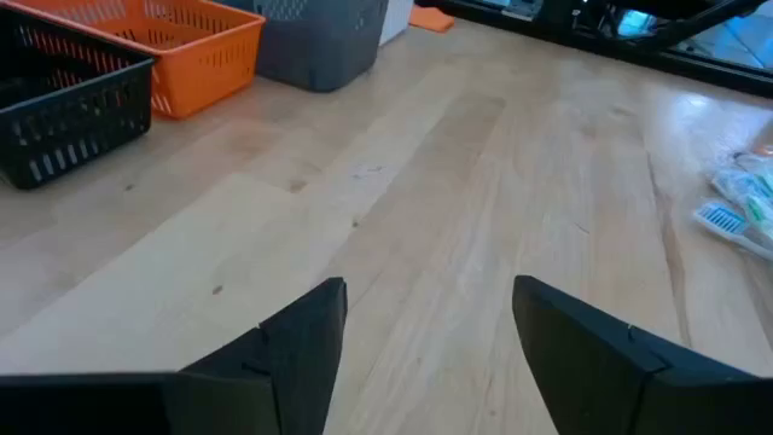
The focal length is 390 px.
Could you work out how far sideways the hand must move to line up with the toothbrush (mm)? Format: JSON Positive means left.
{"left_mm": -218}
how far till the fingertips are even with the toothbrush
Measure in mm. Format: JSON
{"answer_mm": 161}
